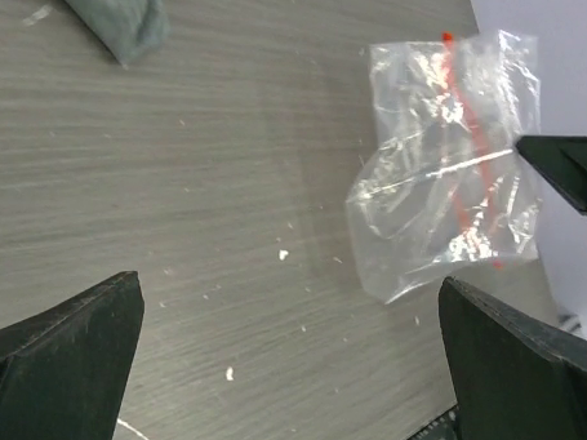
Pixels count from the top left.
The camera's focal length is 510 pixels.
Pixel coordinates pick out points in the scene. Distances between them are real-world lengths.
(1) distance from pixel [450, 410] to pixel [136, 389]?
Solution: 35 cm
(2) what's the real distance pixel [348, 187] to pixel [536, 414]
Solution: 41 cm
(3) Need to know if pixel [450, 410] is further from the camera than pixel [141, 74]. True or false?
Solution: true
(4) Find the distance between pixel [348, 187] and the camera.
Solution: 49 cm
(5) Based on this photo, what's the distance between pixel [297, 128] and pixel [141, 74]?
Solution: 15 cm
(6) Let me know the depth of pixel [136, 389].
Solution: 31 cm
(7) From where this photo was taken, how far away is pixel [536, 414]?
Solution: 9 cm
